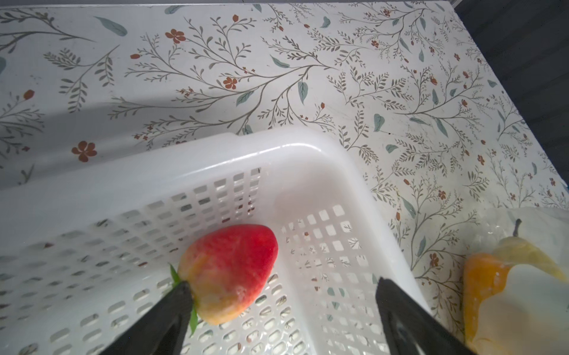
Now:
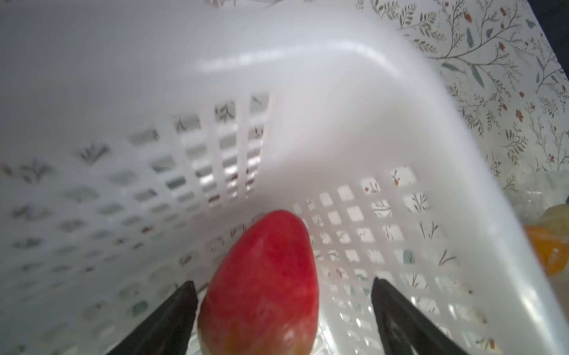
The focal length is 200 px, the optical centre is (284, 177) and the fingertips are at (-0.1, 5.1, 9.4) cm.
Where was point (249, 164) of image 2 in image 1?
[252, 200]
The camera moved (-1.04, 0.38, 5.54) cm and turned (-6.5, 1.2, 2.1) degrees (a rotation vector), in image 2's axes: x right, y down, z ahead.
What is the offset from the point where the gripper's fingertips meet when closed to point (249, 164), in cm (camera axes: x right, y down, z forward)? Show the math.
In image 1: (252, 200)
Lens distortion: small, but non-square pixels can throw off triangulation
Depth by eye ≈ 8.8 cm
Right of the camera = (x - centre x) × depth / focal length = (249 - 284) × 8.8 / 200 = -1.5 cm
Down from the camera = (y - centre y) × depth / focal length = (164 - 177) × 8.8 / 200 = -0.6 cm
From the fingertips = (right, down, depth) - fingertips = (-1.5, -0.6, 8.8) - (-0.1, 5.1, 9.4) = (-1.4, -5.7, -0.6) cm
Between the fingers? no
